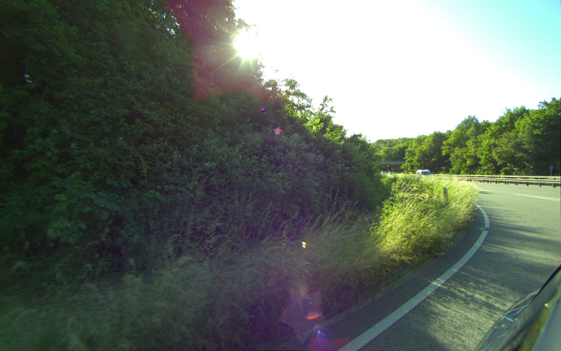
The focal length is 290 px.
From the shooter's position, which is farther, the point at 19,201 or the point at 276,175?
the point at 276,175

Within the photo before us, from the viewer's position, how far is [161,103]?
6.90 m

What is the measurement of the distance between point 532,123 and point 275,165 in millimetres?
64252

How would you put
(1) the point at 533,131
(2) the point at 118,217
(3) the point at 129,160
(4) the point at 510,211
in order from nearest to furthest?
1. (2) the point at 118,217
2. (3) the point at 129,160
3. (4) the point at 510,211
4. (1) the point at 533,131

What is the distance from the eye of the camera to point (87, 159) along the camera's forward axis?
17.6ft

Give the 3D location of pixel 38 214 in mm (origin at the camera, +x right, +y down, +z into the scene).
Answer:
(-3939, 677, 4799)

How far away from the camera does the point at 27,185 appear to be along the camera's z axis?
5.34 metres

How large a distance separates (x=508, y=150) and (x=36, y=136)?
70.8m

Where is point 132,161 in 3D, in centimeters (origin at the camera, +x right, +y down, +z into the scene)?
(-283, -20, 569)

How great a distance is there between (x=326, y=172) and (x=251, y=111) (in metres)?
4.16

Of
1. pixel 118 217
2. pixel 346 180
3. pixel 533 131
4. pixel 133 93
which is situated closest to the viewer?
pixel 118 217

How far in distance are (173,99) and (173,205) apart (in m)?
2.55

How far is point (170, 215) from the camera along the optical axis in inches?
229

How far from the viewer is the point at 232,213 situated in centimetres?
650

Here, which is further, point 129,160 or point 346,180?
point 346,180

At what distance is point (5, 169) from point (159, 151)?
10.6ft

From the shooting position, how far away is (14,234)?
4.53 m

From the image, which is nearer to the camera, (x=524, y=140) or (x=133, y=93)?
(x=133, y=93)

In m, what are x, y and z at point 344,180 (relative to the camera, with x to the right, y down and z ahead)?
(2.50, 0.29, 10.69)

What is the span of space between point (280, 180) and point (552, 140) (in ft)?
200

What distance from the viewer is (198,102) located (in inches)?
288

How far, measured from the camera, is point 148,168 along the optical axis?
6316 millimetres

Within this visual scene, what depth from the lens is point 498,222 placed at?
30.4ft
